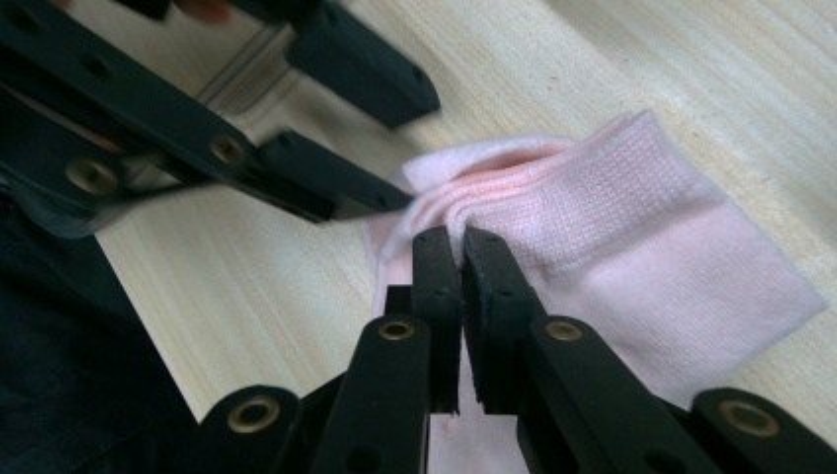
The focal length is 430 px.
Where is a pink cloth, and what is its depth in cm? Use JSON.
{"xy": [646, 259], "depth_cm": 9.6}
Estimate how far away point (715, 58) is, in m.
0.119
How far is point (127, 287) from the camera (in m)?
0.168
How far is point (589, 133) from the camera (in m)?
0.127
